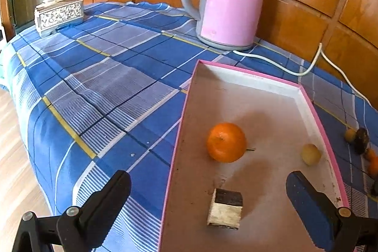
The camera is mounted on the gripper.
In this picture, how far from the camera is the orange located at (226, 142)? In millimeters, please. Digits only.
175
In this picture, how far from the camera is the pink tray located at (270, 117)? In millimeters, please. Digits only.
262
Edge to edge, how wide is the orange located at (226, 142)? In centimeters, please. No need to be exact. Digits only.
4
